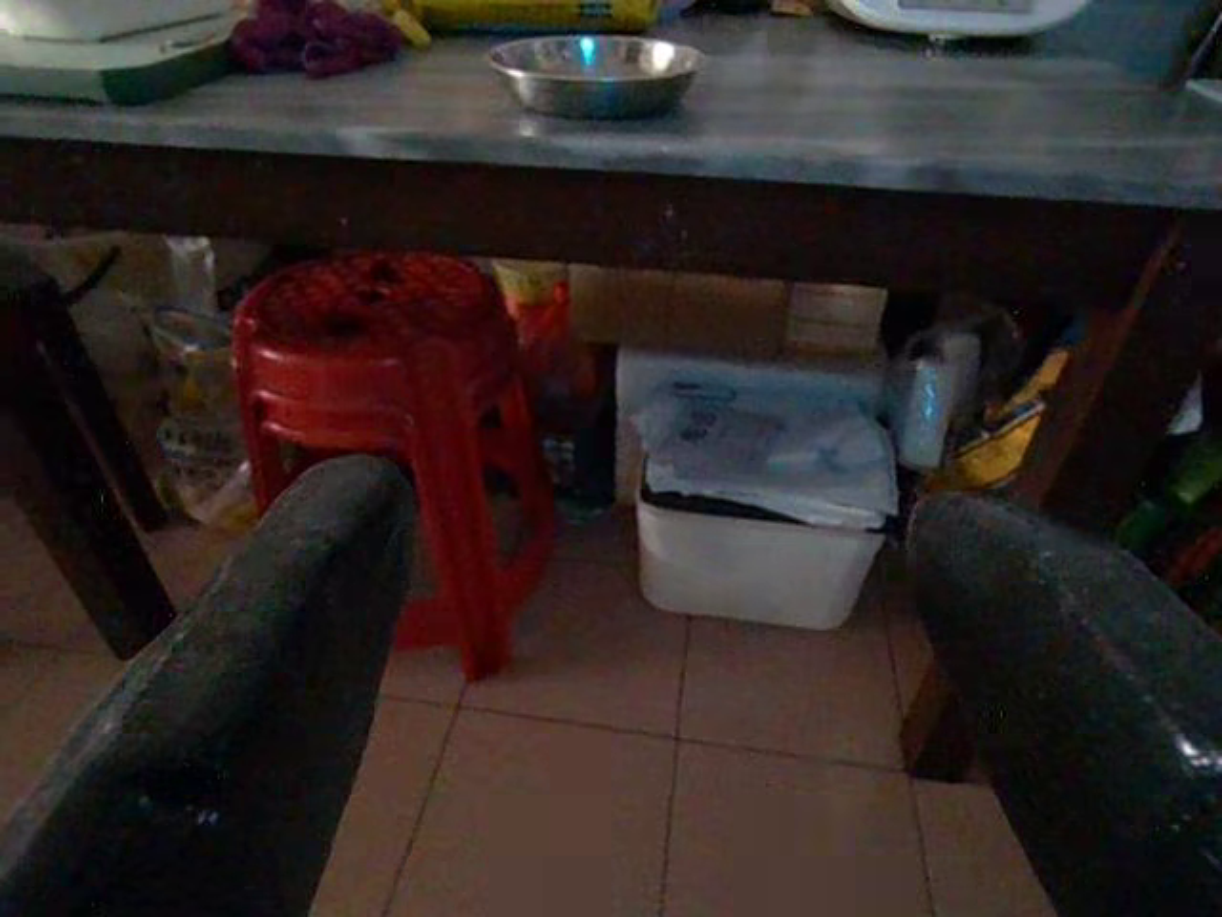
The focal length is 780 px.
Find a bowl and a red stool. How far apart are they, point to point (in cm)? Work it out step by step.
Bowl: pixel (625, 94), depth: about 50.9 cm
Red stool: pixel (384, 354), depth: about 76.4 cm
Gap in the image plane: about 27.3 cm
Depth gap = 76.4 - 50.9 = 25.5 cm
Straight-line distance = sqrt(gap in the image plane^2 + depth gap^2) = sqrt(27.3^2 + 25.5^2) = 37.4 cm
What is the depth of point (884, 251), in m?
0.520
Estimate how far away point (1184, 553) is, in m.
0.982
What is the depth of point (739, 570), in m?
1.004
